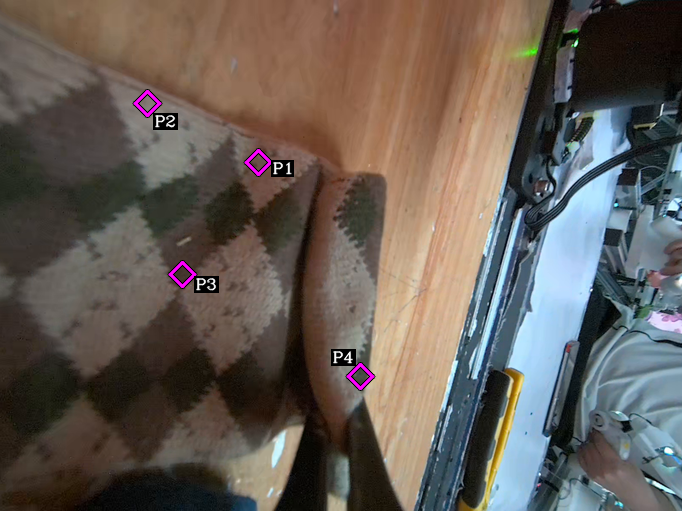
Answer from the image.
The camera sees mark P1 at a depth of 3.1 inches.
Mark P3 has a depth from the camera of 2.8 inches.
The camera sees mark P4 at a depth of 3.4 inches.
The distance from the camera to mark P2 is 2.4 inches.
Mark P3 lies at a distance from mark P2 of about 1.5 inches.
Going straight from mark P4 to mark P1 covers 2.6 inches.
